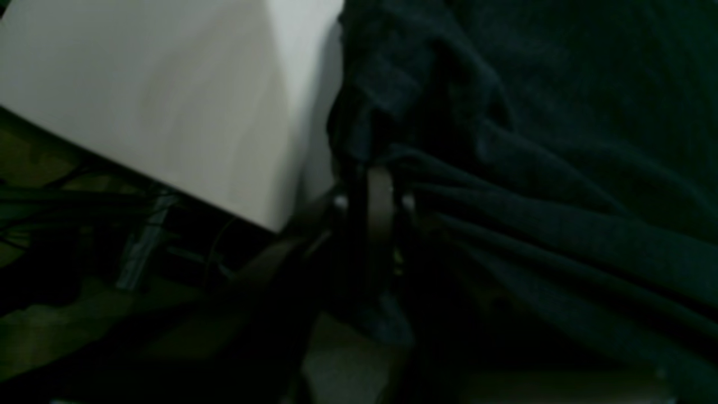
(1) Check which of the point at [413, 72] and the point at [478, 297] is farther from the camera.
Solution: The point at [413, 72].
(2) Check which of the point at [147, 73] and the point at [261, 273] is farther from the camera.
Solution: The point at [147, 73].
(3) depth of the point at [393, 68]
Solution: 0.118 m.
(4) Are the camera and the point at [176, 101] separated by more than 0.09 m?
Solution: Yes.
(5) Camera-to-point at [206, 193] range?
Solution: 0.123 m.
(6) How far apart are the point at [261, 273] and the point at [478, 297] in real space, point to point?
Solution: 0.047 m.
